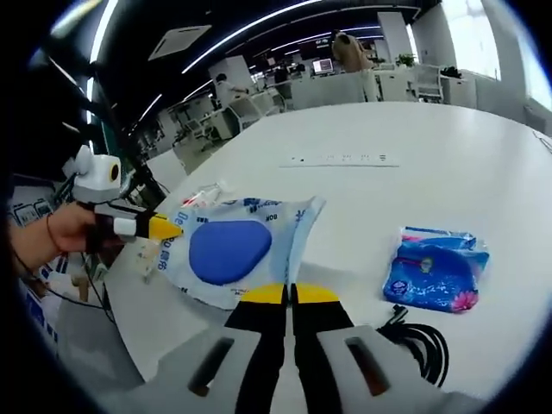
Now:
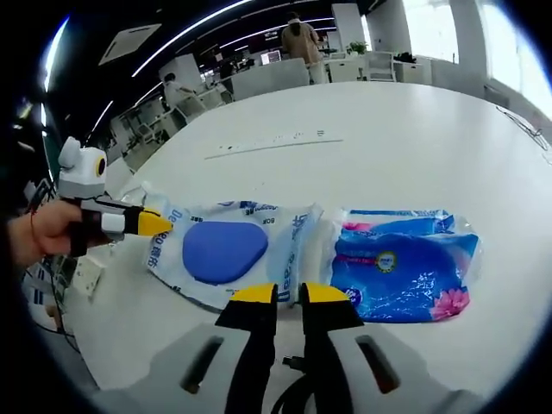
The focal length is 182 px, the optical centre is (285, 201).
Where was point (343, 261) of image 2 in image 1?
[400, 261]
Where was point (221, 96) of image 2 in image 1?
[273, 99]
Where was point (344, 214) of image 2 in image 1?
[401, 229]
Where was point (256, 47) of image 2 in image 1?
[308, 54]
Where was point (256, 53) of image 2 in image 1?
[308, 59]
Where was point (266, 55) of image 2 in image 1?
[318, 63]
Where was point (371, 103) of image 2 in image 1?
[423, 129]
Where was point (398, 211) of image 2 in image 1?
[438, 230]
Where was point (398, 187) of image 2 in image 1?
[440, 212]
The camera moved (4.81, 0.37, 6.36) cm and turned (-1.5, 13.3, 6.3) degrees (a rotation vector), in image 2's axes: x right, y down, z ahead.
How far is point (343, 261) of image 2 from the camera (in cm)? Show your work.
Same point in image 1: (400, 261)
Lens distortion: too large to triangulate
Depth by eye ≈ 13.3 cm
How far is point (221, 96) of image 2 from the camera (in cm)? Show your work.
Same point in image 1: (273, 99)
Lens distortion: too large to triangulate
Depth by eye ≈ 307.4 cm
